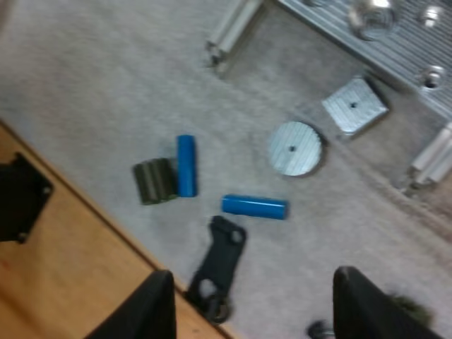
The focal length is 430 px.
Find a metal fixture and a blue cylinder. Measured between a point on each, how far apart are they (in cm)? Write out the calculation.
Metal fixture: pixel (295, 145), depth ≈ 38.5 cm
Blue cylinder: pixel (251, 206), depth ≈ 41.4 cm
Offset in the image plane ≈ 6.9 cm
Depth offset = 41.4 − 38.5 = 2.9 cm
Total distance = √(offset in the image plane² + depth offset²) = √(6.9² + 2.9²) = 7.5 cm
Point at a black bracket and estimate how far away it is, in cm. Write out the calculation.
Pixel: (207, 292)
Edges: (203, 315), (235, 225)
Apparent size = √((235 − 203)² + (315 − 225)²) = 96 px
Physical size ≈ 9.5 cm
Distance from the camera = focal length × physical size ÷ apparent size = 430 × 9.5 ÷ 96 = 42.6 cm
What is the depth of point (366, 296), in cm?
8.9
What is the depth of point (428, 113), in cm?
37.0
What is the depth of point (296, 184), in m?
0.41
